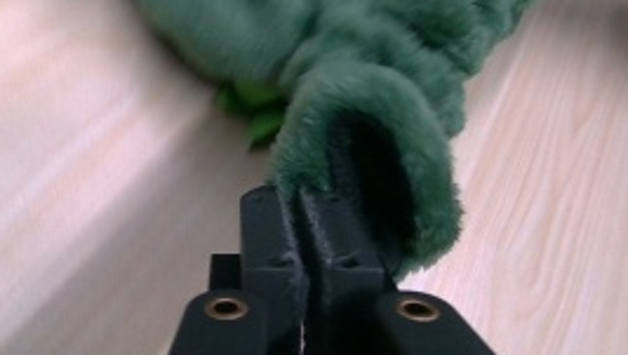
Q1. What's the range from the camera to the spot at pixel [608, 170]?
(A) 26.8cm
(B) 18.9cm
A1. (A) 26.8cm

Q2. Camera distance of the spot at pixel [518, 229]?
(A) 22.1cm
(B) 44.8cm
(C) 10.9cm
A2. (A) 22.1cm

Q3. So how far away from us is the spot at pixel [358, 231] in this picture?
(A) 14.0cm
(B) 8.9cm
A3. (B) 8.9cm

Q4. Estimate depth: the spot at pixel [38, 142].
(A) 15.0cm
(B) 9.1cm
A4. (A) 15.0cm

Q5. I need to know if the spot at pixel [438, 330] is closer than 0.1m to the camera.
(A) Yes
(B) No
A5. (A) Yes

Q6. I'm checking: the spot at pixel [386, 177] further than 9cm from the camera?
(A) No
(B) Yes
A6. (B) Yes

